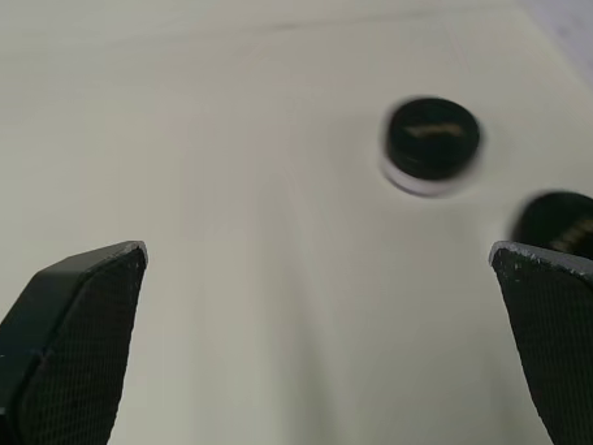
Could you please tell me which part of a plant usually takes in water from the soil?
The roots usually take in water from the soil.
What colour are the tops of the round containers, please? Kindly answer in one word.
Black
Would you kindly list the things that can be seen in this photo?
Two small round containers with lids and the two jaws of a gripper are in view.
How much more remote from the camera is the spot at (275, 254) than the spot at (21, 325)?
Roughly 19.6 centimeters.
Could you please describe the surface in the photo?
It is a plain, pale surface that looks like a tabletop.
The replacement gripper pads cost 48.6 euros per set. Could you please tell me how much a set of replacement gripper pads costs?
48.6 euros per set
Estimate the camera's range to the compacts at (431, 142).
Roughly 27.0 centimeters.
